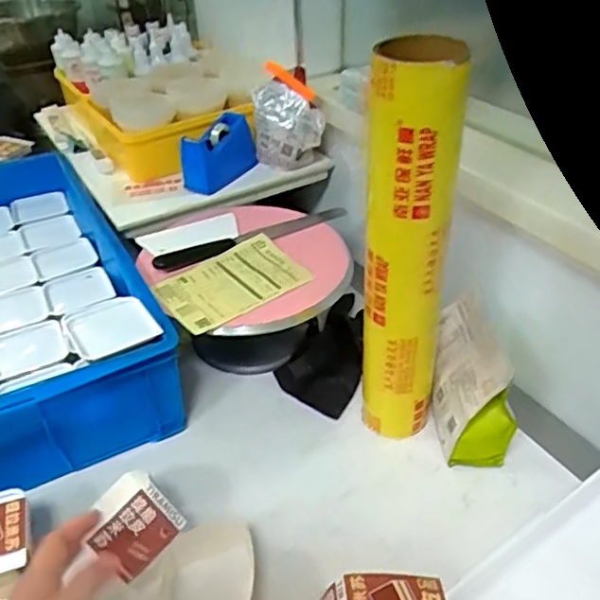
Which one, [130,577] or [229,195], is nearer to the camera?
[130,577]

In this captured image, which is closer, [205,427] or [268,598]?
[268,598]

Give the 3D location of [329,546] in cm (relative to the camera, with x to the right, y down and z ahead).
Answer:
(3.3, 27.1, 66.0)

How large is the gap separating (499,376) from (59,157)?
2.923ft

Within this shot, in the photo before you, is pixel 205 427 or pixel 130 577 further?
pixel 205 427

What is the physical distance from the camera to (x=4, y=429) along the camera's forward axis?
24.99 inches

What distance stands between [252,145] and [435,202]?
0.55 m

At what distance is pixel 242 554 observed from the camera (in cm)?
66.2

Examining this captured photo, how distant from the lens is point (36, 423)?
25.78 inches

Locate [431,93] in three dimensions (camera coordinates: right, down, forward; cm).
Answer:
(10.9, -17.2, 49.9)

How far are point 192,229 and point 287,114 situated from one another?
10.26 inches

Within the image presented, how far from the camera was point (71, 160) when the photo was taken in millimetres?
1125

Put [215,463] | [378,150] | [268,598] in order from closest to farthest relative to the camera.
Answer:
[378,150] → [268,598] → [215,463]

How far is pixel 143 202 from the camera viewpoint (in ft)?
3.27

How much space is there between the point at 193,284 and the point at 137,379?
16.6 cm

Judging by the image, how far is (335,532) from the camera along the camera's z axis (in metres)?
0.67

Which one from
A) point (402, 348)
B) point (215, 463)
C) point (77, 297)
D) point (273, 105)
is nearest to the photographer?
point (402, 348)

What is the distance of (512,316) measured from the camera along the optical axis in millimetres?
821

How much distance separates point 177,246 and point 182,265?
0.04 meters

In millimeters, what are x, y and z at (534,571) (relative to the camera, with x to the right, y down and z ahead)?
(237, 274, 607)

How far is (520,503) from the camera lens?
0.69 m

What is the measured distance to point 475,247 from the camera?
84.0 cm

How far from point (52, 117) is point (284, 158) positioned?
634 millimetres
